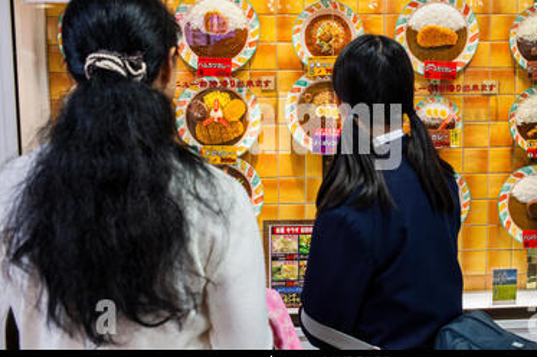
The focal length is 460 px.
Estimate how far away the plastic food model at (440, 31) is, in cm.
202.7
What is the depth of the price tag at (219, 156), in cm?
197.3
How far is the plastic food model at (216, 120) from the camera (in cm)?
198.7
